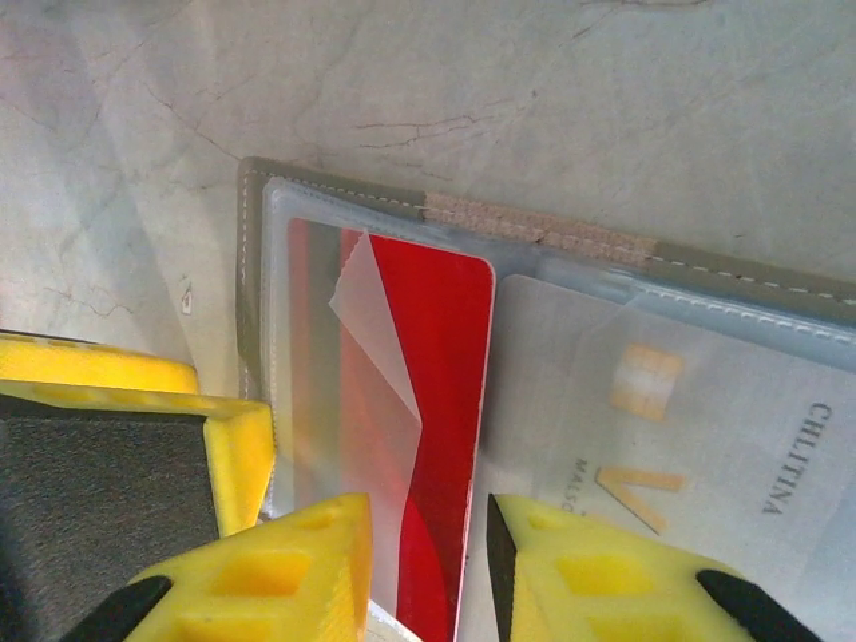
Suppose each object is pasted where the other one was. Is the red credit card at (448,403) now to the right or left of the pale credit card at (670,442)?
right

Would a hand coming straight in from the left edge of the frame pass the pale credit card at (670,442)'s horizontal position before reaching the red credit card at (448,403)'s?
no

